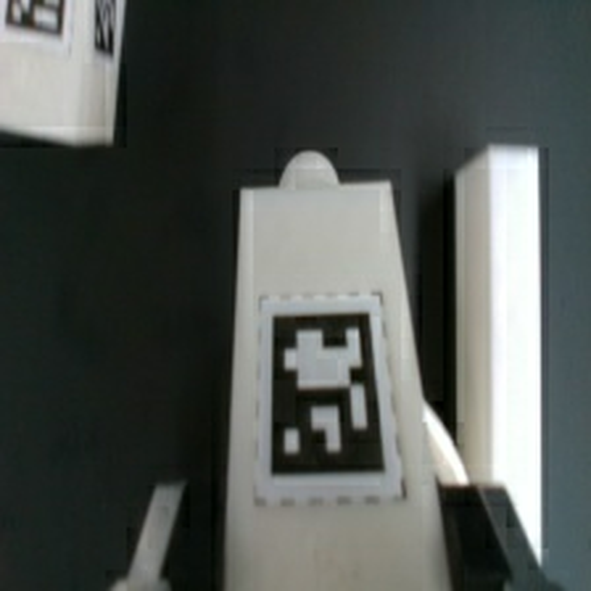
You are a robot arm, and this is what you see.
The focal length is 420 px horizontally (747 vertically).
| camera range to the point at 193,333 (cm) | 18.1 |
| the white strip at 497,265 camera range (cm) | 16.1 |
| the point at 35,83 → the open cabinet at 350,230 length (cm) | Not in view |
